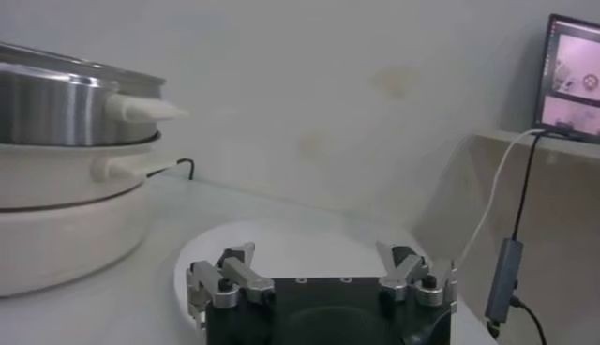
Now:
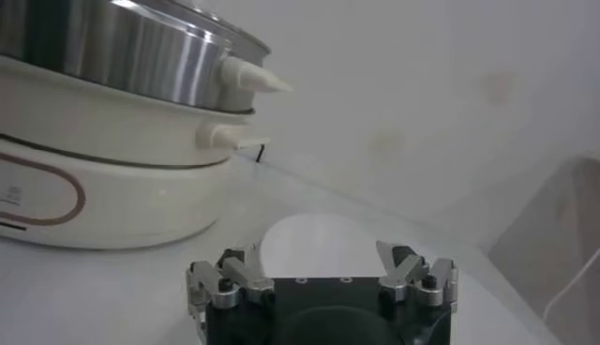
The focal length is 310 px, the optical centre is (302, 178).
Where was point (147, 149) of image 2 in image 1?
[46, 192]
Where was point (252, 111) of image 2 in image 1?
[157, 136]
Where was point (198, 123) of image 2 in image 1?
[91, 160]
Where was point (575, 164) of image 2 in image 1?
[468, 143]
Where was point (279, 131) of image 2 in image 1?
[207, 146]
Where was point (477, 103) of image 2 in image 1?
[381, 100]
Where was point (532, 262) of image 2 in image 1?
[448, 233]
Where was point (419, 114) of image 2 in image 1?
[333, 115]
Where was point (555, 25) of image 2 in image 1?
[433, 27]
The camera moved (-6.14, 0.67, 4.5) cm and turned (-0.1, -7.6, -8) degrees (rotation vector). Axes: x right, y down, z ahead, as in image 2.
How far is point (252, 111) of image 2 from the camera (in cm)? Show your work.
In image 1: (157, 136)
Lens distortion: small
Corrected for the turn = (157, 136) rotated by (0.1, 7.6, 8) degrees = (211, 121)
Shift in x = 211 - 252 = -41 px
Pixels from centre = 211 - 302 = -91 px
Depth = (focal length × move right - pixels from centre × move ahead) / shift = (310 × (-6.14) - (-91) × 4.5) / (-41) = (-1903.4 - (-409.5)) / (-41) = -1493.9 / (-41) = 36.4 cm
